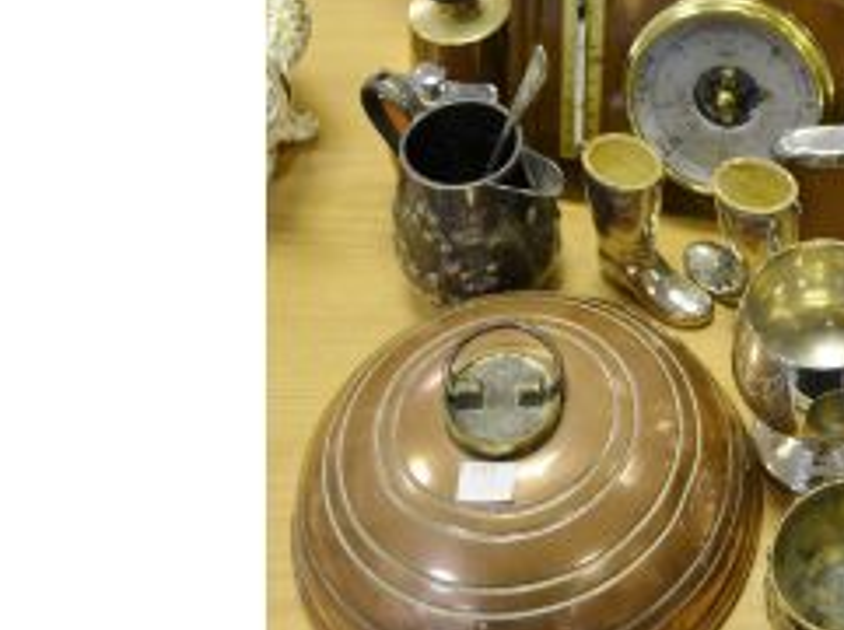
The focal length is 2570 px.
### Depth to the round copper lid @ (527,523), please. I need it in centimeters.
Its depth is about 120.0 cm.

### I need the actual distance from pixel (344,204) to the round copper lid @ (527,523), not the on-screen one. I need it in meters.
My estimate is 0.298 m.

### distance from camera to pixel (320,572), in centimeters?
Roughly 122.9 cm from the viewpoint.

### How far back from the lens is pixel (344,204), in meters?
1.432 m from the camera.

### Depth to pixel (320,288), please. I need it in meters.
Pixel (320,288) sits about 1.391 m away.

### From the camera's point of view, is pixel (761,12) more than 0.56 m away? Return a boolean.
True

